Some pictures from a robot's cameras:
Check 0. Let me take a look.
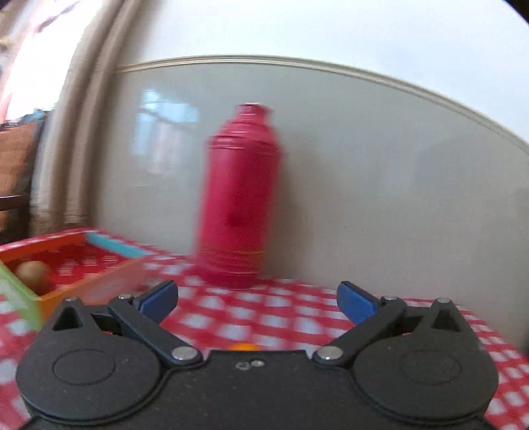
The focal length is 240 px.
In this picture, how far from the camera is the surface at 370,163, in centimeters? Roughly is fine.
Approximately 53 centimeters.
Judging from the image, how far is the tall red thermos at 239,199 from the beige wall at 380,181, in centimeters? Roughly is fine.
Approximately 34 centimeters.
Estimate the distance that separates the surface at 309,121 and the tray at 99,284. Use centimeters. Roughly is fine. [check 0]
Approximately 54 centimeters.
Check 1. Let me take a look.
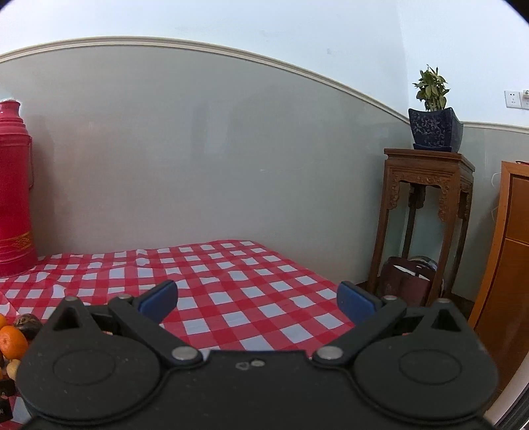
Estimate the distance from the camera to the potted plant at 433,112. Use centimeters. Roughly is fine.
Approximately 64 centimeters.
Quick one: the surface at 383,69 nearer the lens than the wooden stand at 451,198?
No.
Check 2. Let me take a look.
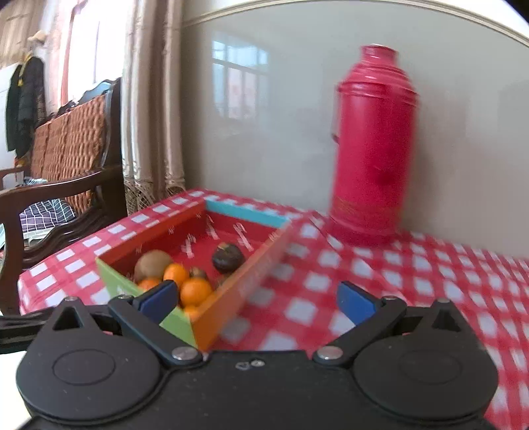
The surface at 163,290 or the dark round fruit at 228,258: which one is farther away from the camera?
The dark round fruit at 228,258.
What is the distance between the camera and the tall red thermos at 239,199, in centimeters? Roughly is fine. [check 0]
Approximately 42 centimeters.
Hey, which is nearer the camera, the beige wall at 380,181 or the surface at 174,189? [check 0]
The beige wall at 380,181.
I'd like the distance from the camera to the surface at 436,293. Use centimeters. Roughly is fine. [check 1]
Approximately 64 centimeters.
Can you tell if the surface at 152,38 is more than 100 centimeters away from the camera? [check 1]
No.
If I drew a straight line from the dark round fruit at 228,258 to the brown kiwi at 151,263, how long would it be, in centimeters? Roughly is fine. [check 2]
Approximately 10 centimeters.
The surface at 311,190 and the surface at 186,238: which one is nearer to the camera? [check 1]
The surface at 186,238.
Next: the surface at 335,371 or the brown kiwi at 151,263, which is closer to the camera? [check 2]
The surface at 335,371.
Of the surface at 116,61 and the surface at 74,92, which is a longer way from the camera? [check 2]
The surface at 74,92.
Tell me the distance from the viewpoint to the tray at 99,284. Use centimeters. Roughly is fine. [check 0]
Approximately 27 centimeters.
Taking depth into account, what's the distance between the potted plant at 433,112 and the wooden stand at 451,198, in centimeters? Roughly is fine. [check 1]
Approximately 31 centimeters.
